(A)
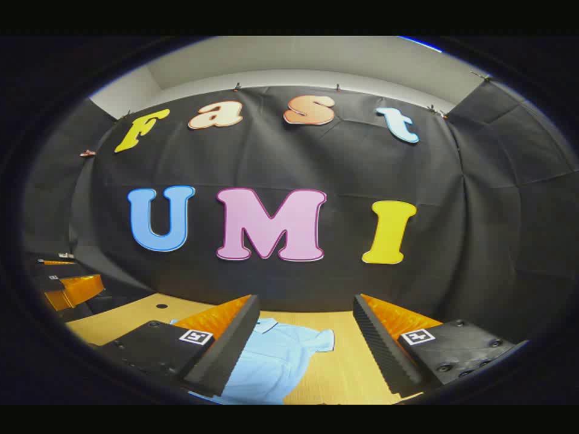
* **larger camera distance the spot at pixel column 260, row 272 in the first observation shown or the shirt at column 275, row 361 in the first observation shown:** the spot at pixel column 260, row 272 in the first observation shown
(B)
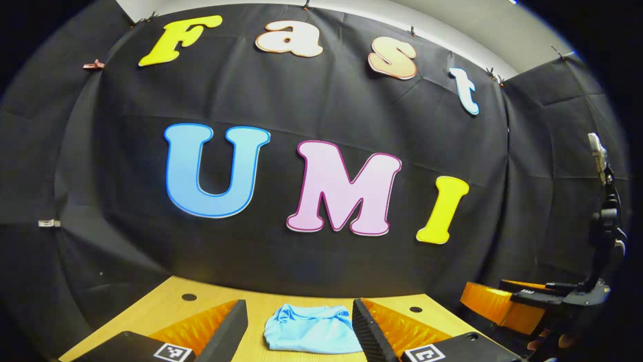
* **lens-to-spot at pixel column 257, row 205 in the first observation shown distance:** 58.1 cm
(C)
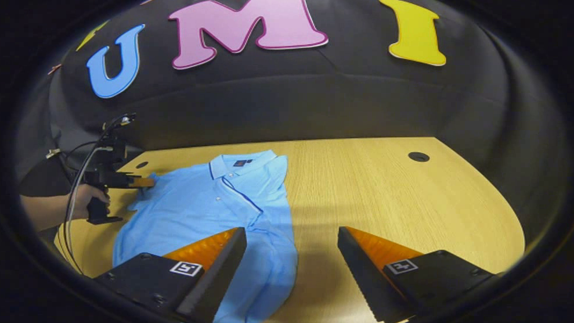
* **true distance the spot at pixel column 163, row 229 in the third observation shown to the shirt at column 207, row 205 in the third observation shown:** 10.8 cm
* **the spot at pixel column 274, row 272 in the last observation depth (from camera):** 16.8 cm
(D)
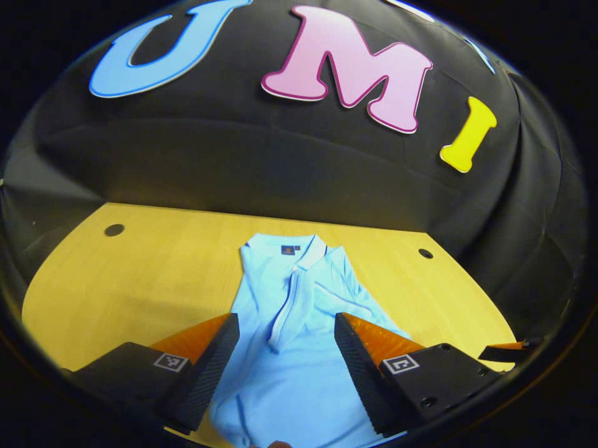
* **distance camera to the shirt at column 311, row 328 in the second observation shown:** 48.9 cm
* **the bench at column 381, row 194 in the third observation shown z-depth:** 27.4 cm
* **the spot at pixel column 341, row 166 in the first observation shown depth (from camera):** 55.9 cm
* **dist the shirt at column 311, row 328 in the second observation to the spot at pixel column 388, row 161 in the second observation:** 63.2 cm
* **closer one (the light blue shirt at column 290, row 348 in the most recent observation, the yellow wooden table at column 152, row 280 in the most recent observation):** the light blue shirt
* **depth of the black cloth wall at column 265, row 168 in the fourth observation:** 39.2 cm
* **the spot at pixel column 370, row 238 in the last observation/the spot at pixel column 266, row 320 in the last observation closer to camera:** the spot at pixel column 266, row 320 in the last observation
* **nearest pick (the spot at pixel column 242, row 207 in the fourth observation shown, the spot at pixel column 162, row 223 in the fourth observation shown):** the spot at pixel column 162, row 223 in the fourth observation shown
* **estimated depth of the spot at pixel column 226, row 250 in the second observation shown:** 63.3 cm
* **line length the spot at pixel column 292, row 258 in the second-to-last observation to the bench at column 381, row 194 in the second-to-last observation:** 19.7 cm
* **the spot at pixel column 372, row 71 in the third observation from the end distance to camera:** 70.7 cm
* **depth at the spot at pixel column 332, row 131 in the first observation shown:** 53.9 cm
